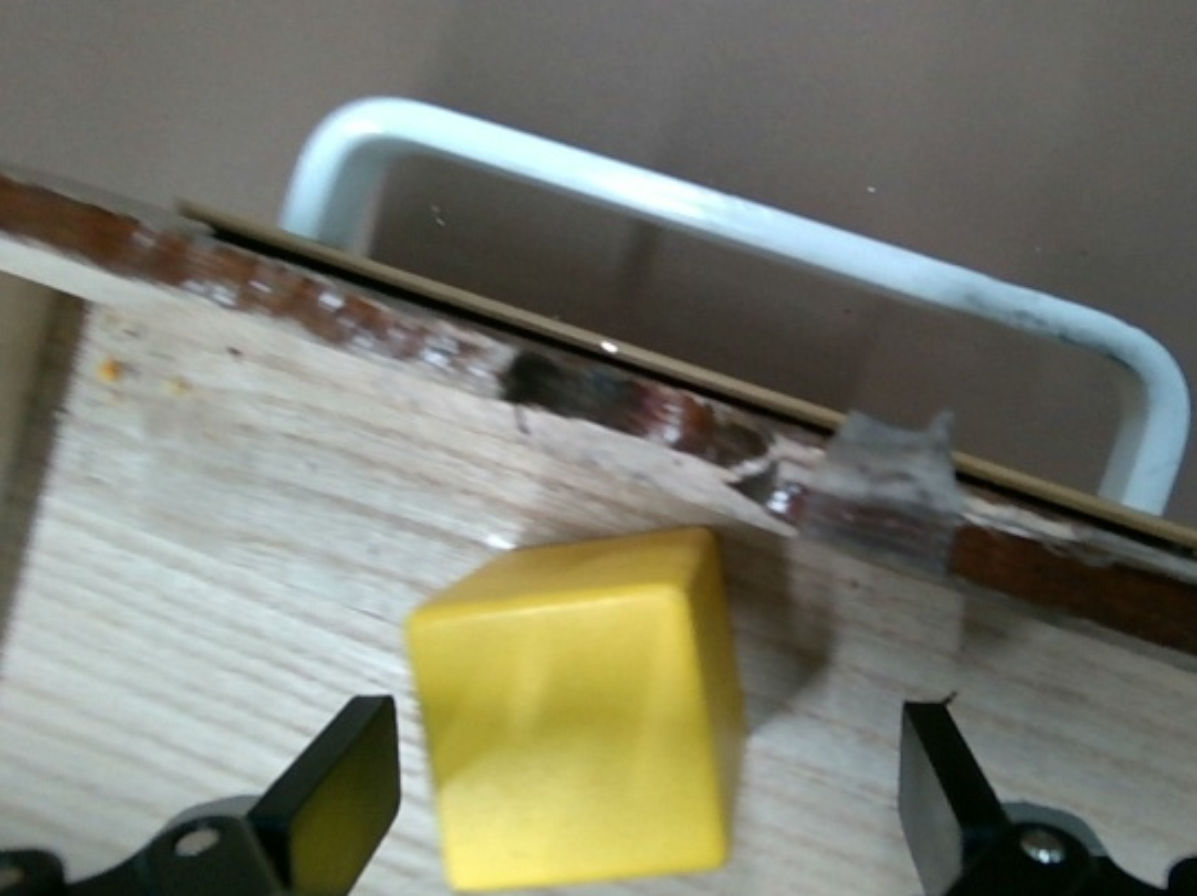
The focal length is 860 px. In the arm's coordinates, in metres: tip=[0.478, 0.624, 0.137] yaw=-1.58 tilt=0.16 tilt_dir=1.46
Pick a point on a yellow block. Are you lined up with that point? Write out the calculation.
Yellow block: at (578, 704)
Going straight down, the gripper lands at: (657, 722)
Error right in the image ≈ -0.007 m
Error up in the image ≈ 0.015 m
Image right, in the arm's axes = (cos(yaw), sin(yaw)) = (cos(-1.58), sin(-1.58)) = (-0.009, -1.000)
Image up, in the arm's axes = (-sin(yaw), cos(yaw)) = (1.000, -0.009)
Move = error right * image right + error up * image up = -0.007 * (-0.009, -1.000) + 0.015 * (1.000, -0.009) = (0.015, 0.007) m
Target = tip + move = (0.478, 0.624) + (0.015, 0.007) = (0.493, 0.631) m
Length of the move = sqrt(0.015^2 + 0.007^2) = 0.017 m
Lined up (within 0.02 m)? 0.017 < 0.02, so yes
